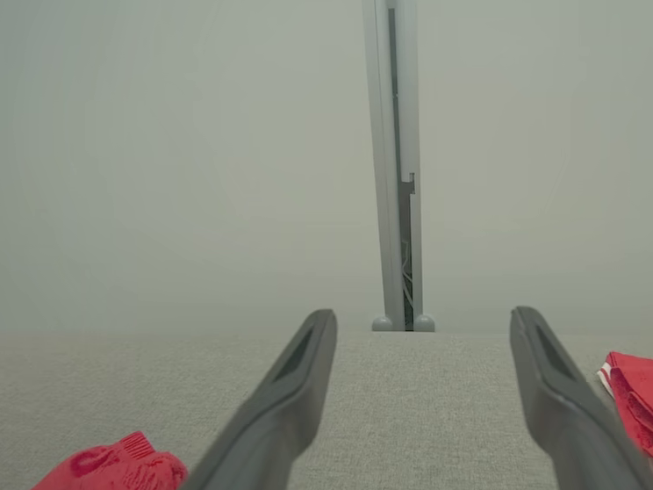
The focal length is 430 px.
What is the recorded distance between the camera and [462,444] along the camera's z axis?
10.93 inches

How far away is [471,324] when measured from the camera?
2.476 ft

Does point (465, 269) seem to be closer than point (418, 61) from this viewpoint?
No

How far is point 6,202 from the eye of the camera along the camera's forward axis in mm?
953

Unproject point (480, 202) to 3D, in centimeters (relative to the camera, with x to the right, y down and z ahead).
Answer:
(25.0, -7.2, 68.8)

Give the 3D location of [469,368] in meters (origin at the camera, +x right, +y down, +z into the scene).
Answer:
(0.128, 0.113, 0.374)

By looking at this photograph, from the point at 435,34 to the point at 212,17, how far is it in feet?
1.109

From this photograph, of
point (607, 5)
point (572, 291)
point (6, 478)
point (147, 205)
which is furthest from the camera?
point (147, 205)

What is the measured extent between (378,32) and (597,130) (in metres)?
0.357

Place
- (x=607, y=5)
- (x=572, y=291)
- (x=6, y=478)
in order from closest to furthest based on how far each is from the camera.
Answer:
(x=6, y=478)
(x=607, y=5)
(x=572, y=291)

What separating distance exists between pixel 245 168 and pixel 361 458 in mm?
594

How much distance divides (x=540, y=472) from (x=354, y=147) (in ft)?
1.878

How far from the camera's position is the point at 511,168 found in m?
0.657

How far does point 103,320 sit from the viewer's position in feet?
3.220

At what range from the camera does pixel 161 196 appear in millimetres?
850

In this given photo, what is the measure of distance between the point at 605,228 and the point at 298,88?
0.536m

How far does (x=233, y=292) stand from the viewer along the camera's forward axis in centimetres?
87.0

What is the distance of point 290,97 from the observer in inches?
28.70

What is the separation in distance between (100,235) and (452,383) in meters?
0.778

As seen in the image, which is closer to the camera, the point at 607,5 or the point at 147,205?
the point at 607,5

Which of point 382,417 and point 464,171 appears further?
point 464,171

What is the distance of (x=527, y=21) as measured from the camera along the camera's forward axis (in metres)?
0.596

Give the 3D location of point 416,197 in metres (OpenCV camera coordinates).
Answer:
(0.149, -0.081, 0.721)
